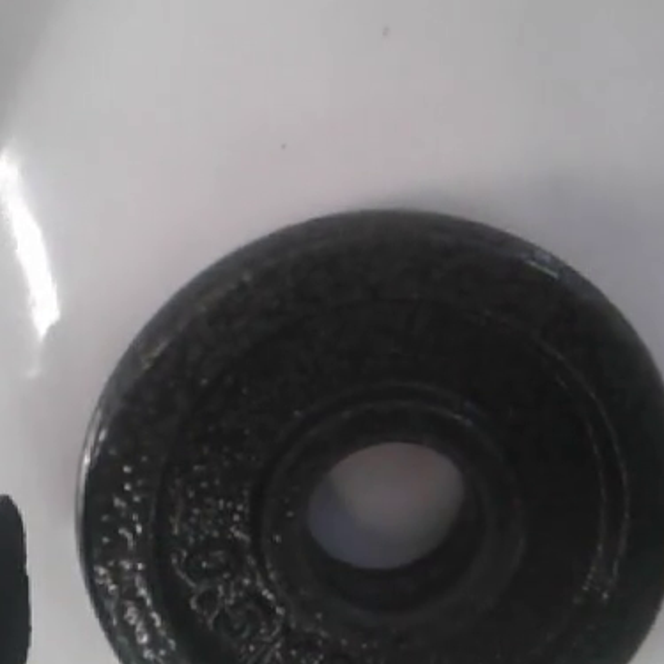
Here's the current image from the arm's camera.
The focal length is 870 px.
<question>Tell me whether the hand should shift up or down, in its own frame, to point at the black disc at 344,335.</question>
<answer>up</answer>
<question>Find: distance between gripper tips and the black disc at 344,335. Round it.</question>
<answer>about 3 centimeters</answer>
